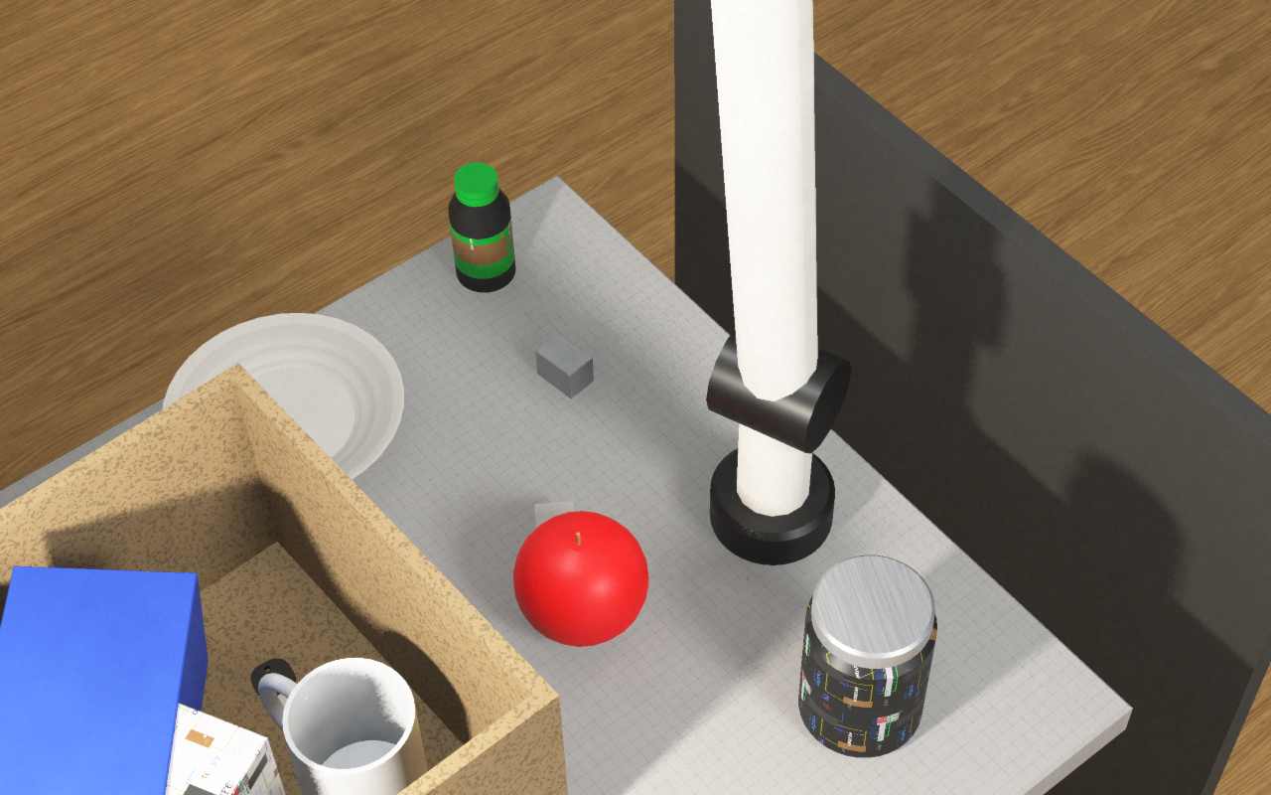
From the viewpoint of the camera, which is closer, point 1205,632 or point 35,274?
point 1205,632

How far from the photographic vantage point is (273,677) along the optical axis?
118.7 cm

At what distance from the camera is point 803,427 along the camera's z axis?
1210 millimetres

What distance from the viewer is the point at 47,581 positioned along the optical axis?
1.129 m

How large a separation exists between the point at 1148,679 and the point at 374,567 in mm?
598

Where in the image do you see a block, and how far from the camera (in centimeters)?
[564,366], 140.1 centimeters

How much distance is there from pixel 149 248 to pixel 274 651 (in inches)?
45.89

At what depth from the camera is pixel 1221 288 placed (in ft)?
7.531

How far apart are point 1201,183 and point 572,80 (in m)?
0.760

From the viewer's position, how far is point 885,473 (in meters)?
1.638

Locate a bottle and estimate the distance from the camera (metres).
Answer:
[481,230], 1.427 metres

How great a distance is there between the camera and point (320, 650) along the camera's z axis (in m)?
1.291

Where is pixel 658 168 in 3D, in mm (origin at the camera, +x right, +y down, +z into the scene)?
(27, -270, 2426)

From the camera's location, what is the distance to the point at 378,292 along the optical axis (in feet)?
4.856

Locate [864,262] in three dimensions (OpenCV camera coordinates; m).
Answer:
(0.166, -0.098, 1.497)

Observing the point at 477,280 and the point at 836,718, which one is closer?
the point at 836,718

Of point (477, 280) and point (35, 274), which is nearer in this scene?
point (477, 280)

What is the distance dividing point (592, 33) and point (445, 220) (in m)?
0.358

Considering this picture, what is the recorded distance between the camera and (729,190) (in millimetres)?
1065
